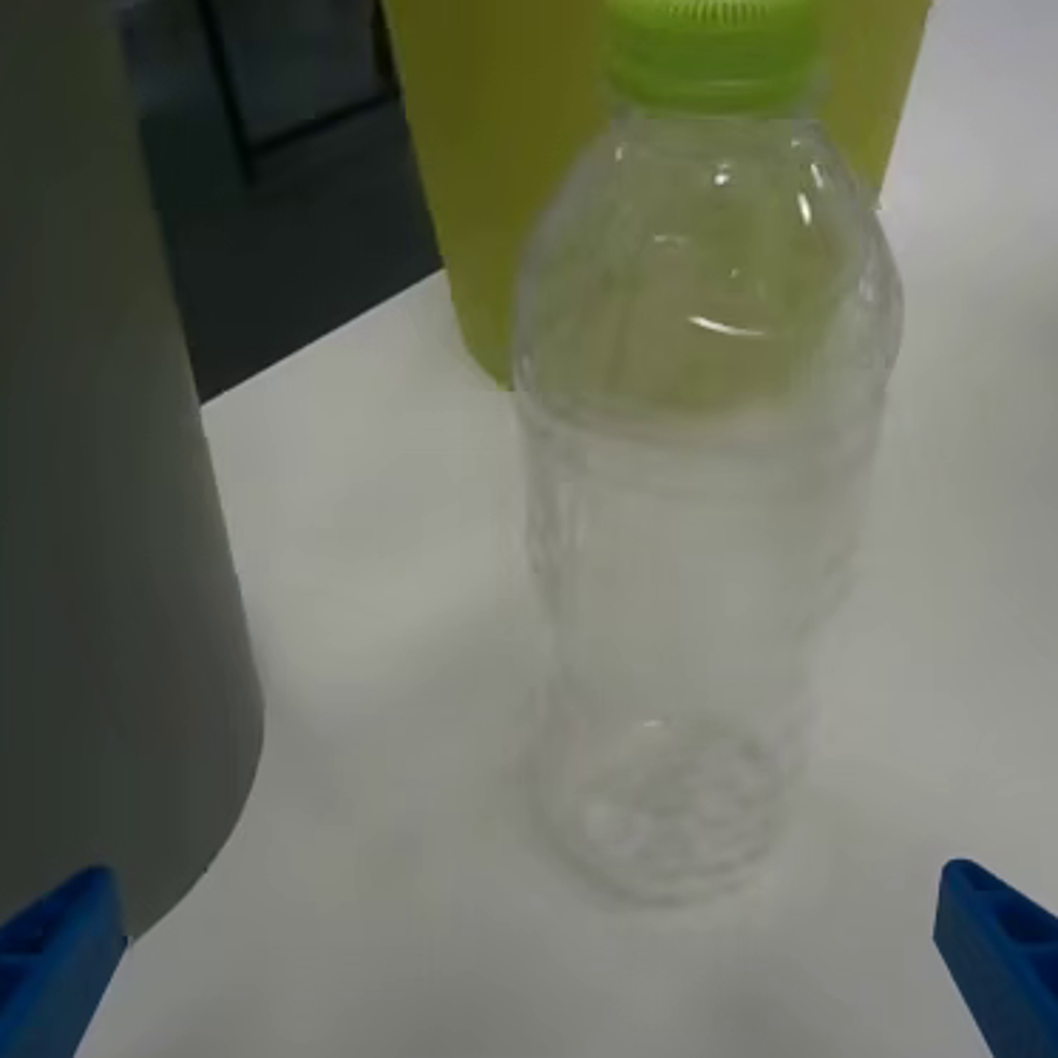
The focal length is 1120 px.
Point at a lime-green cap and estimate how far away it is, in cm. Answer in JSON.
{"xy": [704, 26], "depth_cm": 14.0}
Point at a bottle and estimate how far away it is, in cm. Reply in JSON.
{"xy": [704, 350], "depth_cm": 16.1}
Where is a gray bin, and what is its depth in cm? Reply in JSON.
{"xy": [52, 619], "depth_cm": 19.9}
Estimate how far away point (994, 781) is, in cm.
29.2
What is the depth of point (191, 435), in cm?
23.7
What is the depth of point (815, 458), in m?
0.177
